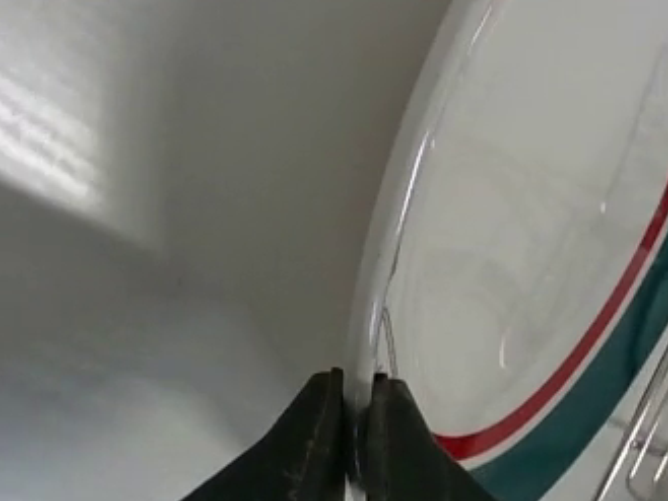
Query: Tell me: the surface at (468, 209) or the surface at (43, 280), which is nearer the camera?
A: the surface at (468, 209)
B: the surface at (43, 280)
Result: B
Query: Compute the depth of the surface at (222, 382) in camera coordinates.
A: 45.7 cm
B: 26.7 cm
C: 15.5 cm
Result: C
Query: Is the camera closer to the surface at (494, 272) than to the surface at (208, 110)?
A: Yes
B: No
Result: B
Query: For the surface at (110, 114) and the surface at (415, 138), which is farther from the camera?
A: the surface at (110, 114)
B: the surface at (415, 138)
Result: B
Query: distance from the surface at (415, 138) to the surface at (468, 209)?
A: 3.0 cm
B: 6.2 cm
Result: A
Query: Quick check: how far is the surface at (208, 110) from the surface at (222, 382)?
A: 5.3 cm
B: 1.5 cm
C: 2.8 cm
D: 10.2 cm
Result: A
